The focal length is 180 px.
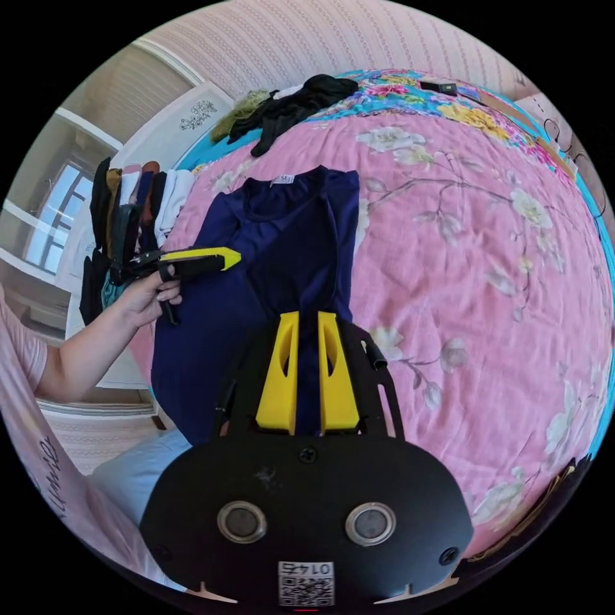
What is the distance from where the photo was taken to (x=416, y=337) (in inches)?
6.30

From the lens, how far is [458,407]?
0.125 metres

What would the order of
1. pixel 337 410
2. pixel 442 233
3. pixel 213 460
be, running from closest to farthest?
pixel 213 460 < pixel 337 410 < pixel 442 233

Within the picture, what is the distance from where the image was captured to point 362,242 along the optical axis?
0.678 feet

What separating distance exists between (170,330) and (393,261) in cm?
43.0

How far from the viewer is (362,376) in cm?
7.5

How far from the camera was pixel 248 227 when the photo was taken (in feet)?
0.970

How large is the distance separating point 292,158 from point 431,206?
0.301 meters

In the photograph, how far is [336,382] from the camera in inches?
2.89

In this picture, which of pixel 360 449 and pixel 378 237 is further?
pixel 378 237

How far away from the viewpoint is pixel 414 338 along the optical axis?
0.161 m

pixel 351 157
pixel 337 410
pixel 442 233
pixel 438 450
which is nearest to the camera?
pixel 337 410

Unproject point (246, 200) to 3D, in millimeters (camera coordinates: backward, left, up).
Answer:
(-319, 129, 238)

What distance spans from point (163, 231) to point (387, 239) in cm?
68.7

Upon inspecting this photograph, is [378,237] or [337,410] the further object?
[378,237]

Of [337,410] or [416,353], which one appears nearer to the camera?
[337,410]

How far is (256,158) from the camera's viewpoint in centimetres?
36.4

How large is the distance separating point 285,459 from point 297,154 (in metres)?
0.466

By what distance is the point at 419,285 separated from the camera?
6.72 inches

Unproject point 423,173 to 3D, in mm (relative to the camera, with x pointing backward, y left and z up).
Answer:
(-182, -170, 207)

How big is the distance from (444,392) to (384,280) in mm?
135

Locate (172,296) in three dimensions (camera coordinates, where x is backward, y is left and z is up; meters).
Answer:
(-0.240, 0.220, 0.029)

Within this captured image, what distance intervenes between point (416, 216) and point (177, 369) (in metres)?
0.478
